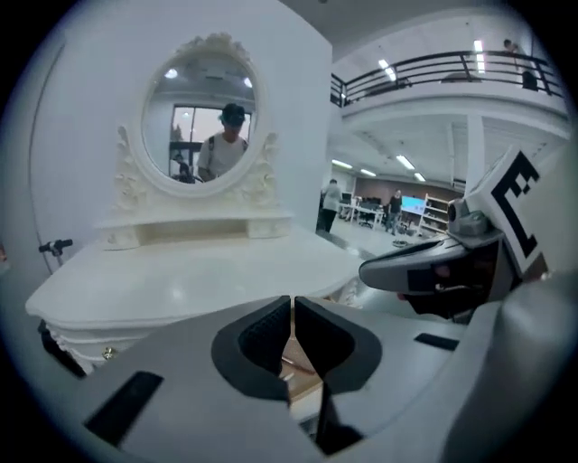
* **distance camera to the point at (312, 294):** 259 mm
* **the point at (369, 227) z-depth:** 4609 mm
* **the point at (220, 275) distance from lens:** 283 mm
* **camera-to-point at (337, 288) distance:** 292 mm
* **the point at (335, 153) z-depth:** 4138 mm
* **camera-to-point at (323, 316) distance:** 70 mm
